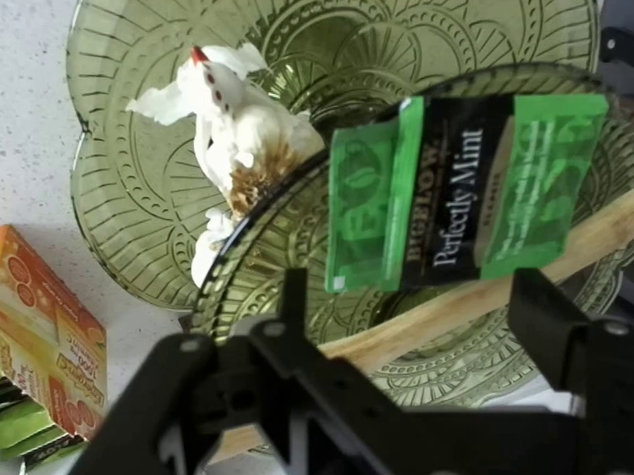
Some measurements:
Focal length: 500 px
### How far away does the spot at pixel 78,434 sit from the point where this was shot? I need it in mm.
319

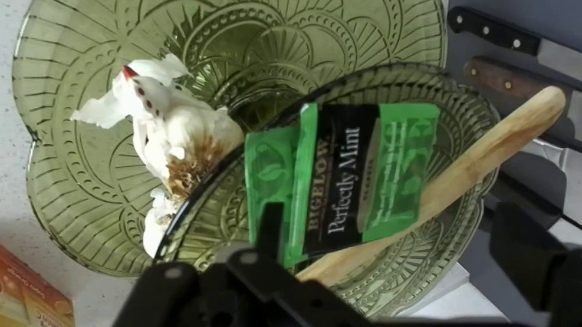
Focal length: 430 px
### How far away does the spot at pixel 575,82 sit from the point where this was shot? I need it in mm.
365

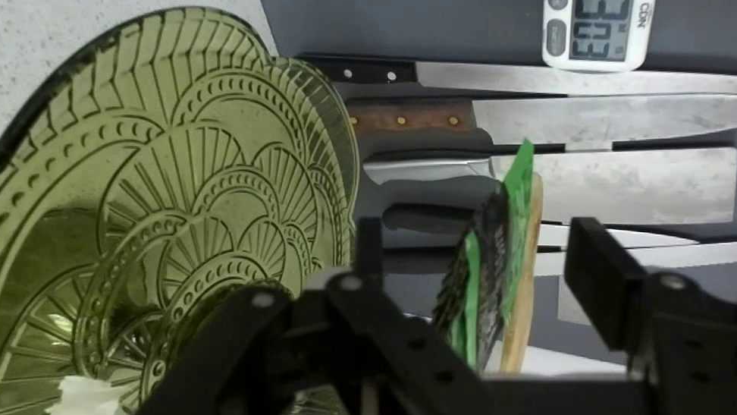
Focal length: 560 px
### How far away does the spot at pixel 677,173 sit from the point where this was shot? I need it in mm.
411

